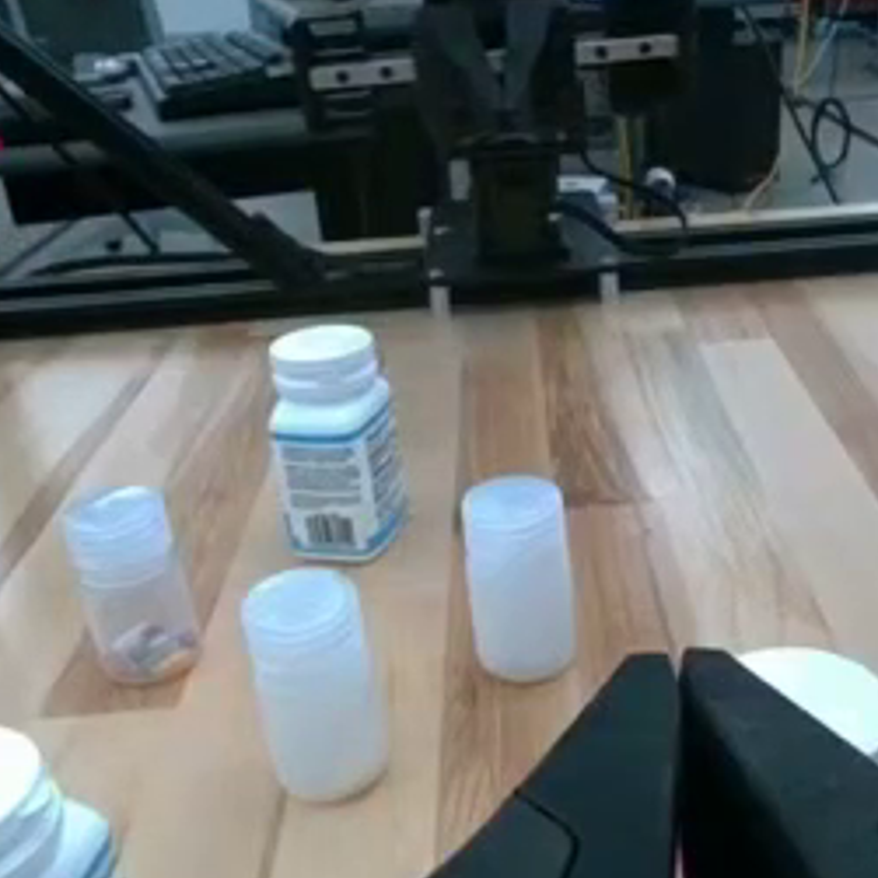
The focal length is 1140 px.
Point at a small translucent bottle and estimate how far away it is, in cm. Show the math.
Location: (124, 550)
Edges: (108, 491), (158, 681)
Size in the image = √((158 − 108)² + (681 − 491)²) = 196 px
True size ≈ 6.6 cm
Distance = focal length × true size ÷ size in the image = 1140 × 6.6 ÷ 196 = 38.4 cm
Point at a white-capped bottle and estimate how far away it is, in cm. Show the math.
Location: (334, 445)
Edges: (316, 326), (352, 561)
Size in the image = √((352 − 316)² + (561 − 326)²) = 238 px
True size ≈ 9.1 cm
Distance = focal length × true size ÷ size in the image = 1140 × 9.1 ÷ 238 = 43.6 cm
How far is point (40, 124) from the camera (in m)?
1.012
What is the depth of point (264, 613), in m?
0.304
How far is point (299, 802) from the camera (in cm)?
32.8
